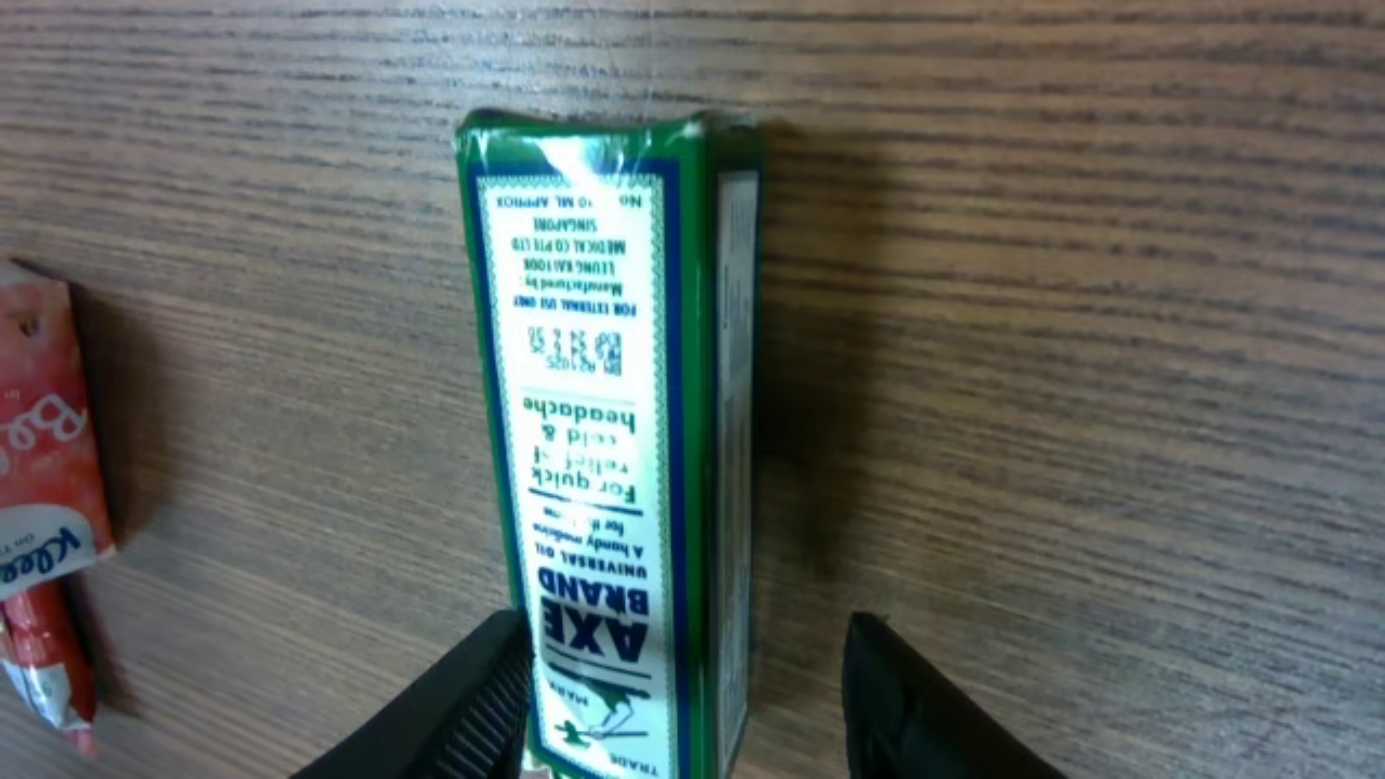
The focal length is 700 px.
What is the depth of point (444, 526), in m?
0.13
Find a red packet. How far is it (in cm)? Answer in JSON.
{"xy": [55, 522], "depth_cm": 16.1}
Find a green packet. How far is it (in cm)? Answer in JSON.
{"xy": [609, 208], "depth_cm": 7.4}
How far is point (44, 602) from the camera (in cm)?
18.9
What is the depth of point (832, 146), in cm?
8.9
